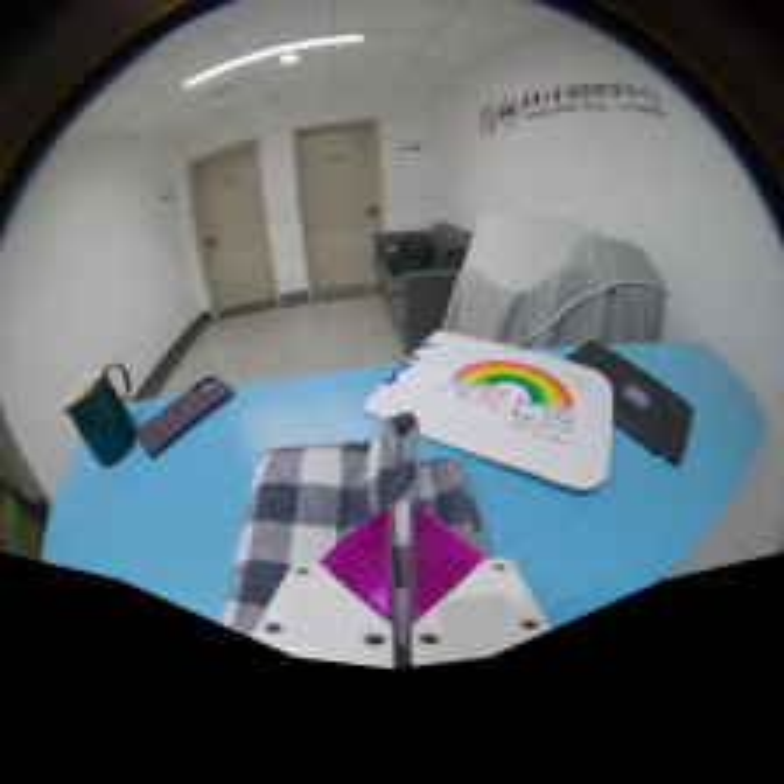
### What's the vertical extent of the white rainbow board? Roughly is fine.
0.02 m

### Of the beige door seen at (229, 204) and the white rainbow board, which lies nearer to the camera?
the white rainbow board

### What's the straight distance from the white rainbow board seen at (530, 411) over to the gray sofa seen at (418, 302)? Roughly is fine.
1.41 m

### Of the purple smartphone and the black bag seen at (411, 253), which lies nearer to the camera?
the purple smartphone

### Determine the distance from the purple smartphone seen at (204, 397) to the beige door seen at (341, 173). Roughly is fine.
3.48 m

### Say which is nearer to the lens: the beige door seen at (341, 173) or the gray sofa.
the gray sofa

